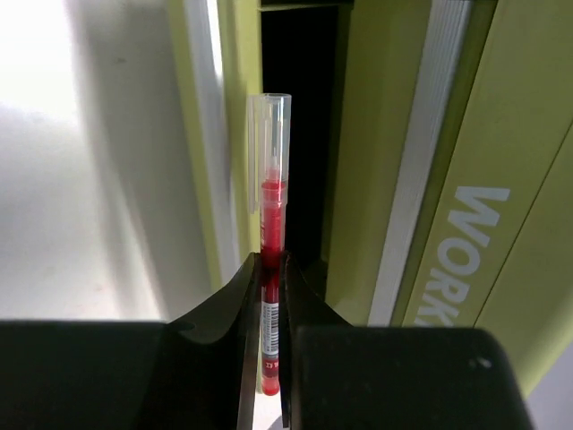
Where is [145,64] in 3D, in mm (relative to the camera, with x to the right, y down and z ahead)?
(-71, -78, 175)

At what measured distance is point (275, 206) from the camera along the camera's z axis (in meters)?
0.131

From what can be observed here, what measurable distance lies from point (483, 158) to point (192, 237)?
18.9cm

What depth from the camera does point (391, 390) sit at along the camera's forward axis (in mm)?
30

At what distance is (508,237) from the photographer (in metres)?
0.127

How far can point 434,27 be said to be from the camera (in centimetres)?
11.3

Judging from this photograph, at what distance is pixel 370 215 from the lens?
174 mm

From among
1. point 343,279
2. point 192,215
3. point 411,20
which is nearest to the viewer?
point 411,20

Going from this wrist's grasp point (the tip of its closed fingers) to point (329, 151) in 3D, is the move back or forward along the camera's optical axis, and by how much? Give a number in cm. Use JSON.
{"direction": "forward", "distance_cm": 5.0}

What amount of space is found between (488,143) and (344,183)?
7.7cm

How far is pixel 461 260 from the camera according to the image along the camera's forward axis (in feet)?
0.472

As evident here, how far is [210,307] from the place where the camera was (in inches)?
3.41

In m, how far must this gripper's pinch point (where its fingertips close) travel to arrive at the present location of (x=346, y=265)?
0.075

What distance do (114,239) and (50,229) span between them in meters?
0.035

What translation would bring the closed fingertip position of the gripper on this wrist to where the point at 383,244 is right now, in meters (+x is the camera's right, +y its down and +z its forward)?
(0.054, -0.005, 0.023)

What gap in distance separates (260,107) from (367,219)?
83 mm

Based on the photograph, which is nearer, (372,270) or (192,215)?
(372,270)

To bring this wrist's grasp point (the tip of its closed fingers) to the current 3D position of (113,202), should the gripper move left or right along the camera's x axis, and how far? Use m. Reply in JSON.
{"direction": "left", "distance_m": 0.090}

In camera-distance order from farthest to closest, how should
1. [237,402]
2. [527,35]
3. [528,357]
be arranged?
1. [528,357]
2. [527,35]
3. [237,402]

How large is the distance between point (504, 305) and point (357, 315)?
0.092 m

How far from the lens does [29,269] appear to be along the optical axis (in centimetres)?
17.3

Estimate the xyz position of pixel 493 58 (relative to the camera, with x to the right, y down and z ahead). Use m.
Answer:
(0.063, -0.049, 0.106)

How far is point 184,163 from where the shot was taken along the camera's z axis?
218 mm

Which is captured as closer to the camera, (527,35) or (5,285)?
(527,35)

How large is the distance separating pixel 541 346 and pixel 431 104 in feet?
0.345

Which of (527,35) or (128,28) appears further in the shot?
(128,28)

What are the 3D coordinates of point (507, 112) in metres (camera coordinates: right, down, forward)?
(0.069, -0.034, 0.109)
